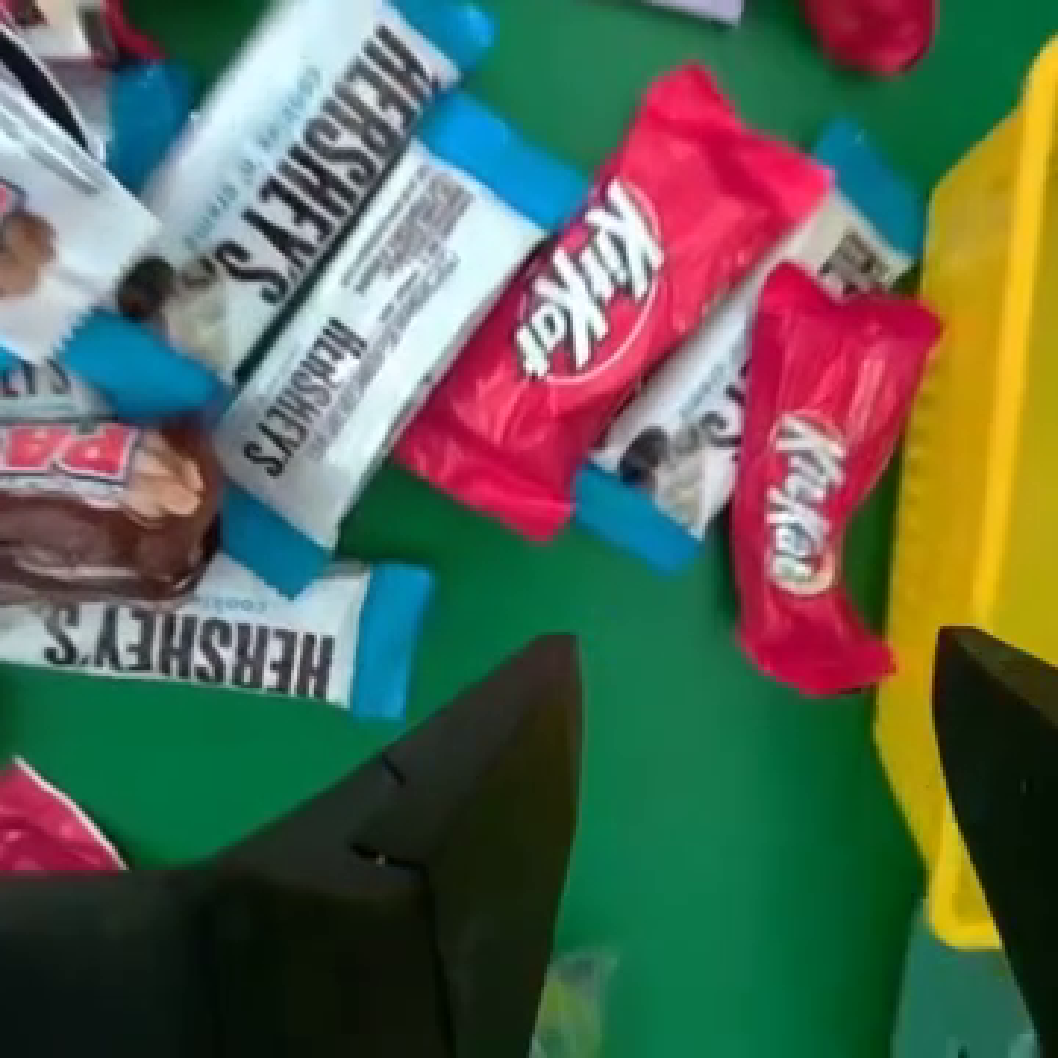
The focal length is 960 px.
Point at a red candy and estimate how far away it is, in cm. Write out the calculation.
Pixel: (706, 189)
Endpoints: (456, 497), (746, 131)
Span in the image = sqrt((746 - 456)^2 + (497 - 131)^2) = 467 px
Real span: about 8.9 cm
Depth = focal length * real span / span in the image = 960 * 8.9 / 467 = 18.3 cm
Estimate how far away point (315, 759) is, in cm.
19.9
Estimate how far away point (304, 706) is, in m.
0.197
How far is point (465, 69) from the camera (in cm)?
17.6
